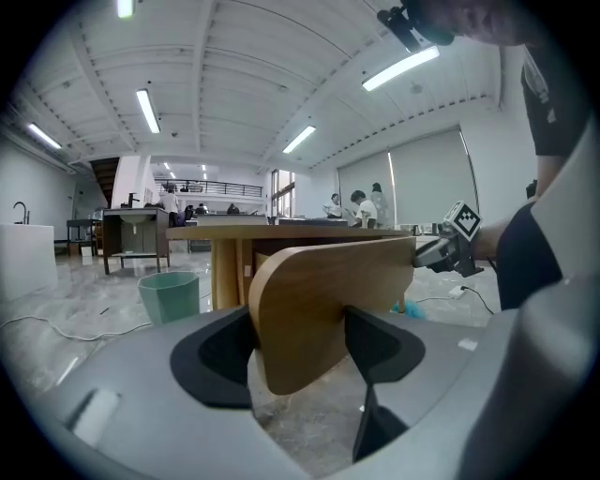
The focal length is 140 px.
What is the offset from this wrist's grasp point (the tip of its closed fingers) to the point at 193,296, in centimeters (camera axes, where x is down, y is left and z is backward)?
(15.4, 37.9, -29.8)

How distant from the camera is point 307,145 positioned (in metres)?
3.615

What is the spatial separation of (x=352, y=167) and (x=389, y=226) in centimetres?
208.5

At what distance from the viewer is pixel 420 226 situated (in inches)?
100.10

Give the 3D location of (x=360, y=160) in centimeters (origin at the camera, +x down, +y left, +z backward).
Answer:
(-224.5, -178.0, -364.6)

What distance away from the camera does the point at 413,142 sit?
2.376 m

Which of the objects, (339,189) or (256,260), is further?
(339,189)

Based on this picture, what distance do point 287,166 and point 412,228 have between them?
13.651 feet

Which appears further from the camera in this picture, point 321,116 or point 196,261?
point 321,116

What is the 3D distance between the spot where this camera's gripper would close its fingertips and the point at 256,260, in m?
0.099

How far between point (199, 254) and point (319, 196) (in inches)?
160.56

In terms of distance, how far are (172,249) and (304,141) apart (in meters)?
4.537

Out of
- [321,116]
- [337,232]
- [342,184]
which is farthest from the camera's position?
[342,184]

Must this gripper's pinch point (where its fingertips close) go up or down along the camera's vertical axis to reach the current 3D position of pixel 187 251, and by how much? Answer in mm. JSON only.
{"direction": "down", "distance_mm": 296}

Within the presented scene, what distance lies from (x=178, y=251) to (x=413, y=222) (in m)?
5.744

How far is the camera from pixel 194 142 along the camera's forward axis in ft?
9.220

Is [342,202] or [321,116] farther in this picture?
[342,202]

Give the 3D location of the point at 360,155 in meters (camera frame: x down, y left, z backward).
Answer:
(-2.308, -1.705, -3.449)

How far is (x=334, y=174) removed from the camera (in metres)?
4.259

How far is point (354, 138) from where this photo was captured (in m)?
3.154

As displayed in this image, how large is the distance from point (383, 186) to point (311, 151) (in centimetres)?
234.8

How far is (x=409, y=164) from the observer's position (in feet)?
8.491

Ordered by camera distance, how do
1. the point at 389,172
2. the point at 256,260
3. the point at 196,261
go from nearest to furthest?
the point at 256,260 → the point at 196,261 → the point at 389,172

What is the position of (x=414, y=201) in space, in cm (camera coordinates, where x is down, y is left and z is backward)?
(-82.0, -258.5, -260.5)

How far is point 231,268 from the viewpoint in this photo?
0.186 m

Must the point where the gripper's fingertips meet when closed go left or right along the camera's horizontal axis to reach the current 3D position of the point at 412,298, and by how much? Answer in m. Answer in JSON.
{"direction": "right", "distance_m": 0.773}

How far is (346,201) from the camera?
13.712 feet
